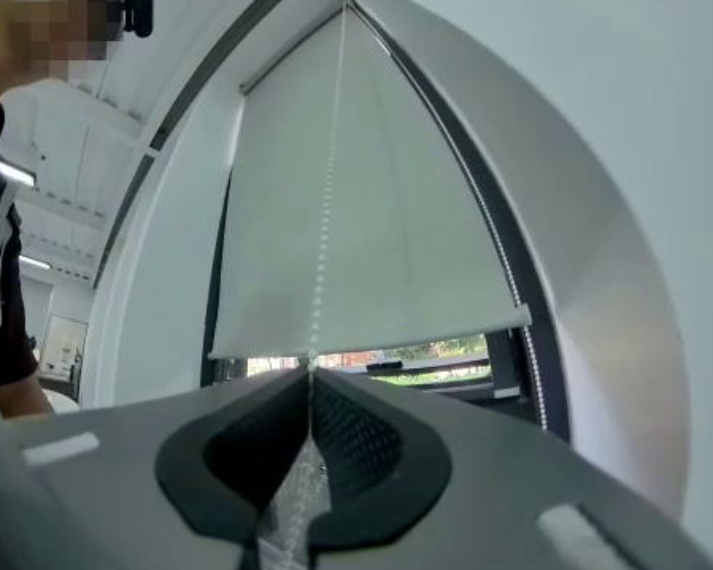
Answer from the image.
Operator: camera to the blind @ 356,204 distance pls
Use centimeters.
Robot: approx. 46.2 cm
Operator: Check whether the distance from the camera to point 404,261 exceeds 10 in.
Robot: yes
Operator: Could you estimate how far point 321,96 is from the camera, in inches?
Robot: approx. 23.8 in
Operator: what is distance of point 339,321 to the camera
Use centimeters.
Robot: approx. 43.1 cm
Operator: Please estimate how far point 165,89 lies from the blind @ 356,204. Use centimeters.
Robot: approx. 156.9 cm
